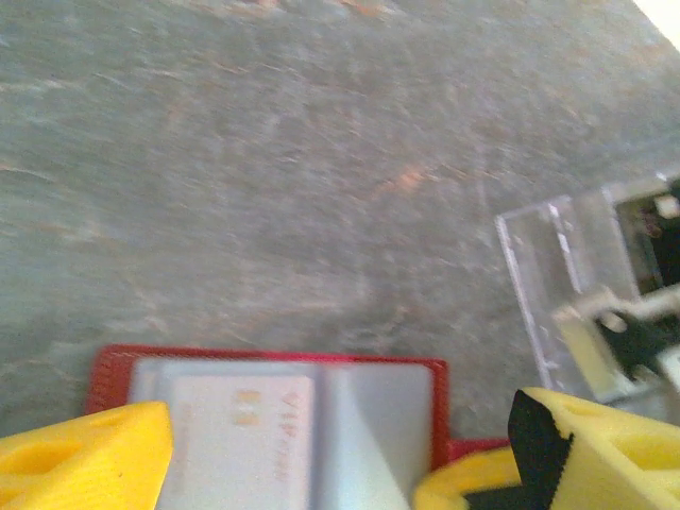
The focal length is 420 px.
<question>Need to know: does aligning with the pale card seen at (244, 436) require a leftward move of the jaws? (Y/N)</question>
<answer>Y</answer>
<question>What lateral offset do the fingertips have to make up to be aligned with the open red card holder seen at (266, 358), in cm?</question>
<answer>Left: 3.0 cm</answer>
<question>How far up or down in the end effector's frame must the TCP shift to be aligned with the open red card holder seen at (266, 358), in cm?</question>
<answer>Down: 3.8 cm</answer>
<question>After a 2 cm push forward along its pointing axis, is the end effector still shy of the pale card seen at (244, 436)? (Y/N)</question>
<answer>Y</answer>
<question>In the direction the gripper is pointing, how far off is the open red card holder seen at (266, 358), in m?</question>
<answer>About 0.063 m</answer>
